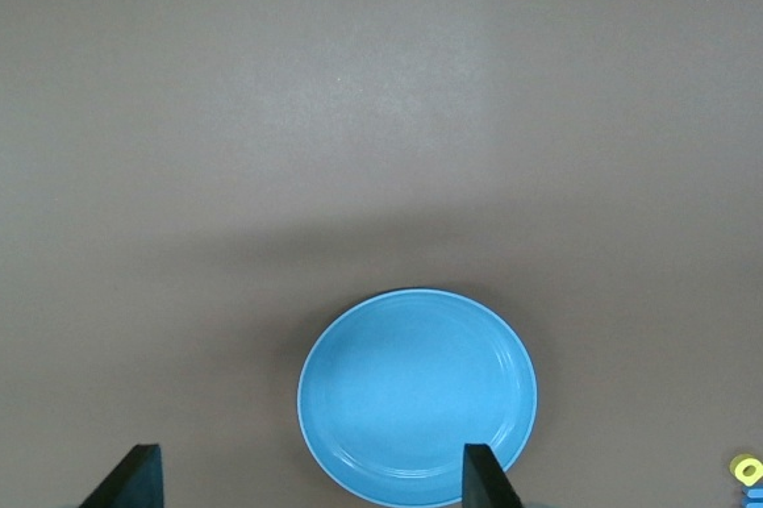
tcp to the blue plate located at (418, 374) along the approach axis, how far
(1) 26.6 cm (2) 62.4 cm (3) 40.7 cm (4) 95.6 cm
(1) 26.6 cm
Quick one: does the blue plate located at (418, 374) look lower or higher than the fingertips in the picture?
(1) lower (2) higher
(2) higher
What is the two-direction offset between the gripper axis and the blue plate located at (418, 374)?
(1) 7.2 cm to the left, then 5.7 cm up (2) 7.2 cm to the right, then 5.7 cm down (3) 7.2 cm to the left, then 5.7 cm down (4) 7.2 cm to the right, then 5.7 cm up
(2) 7.2 cm to the right, then 5.7 cm down
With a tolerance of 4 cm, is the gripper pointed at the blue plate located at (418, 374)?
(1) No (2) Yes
(1) No
